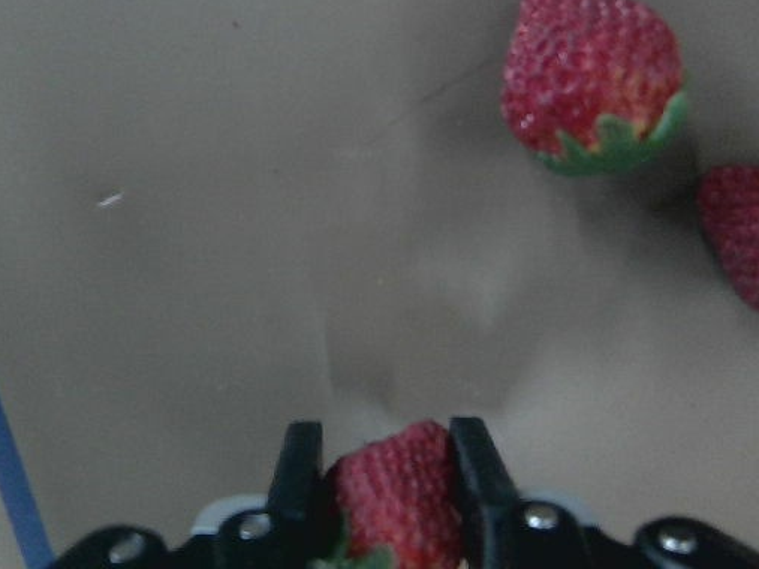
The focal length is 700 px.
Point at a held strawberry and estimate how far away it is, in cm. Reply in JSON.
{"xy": [401, 521], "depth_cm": 13.1}
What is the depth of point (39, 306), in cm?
17.4
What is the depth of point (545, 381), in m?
0.16
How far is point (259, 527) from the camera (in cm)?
11.1
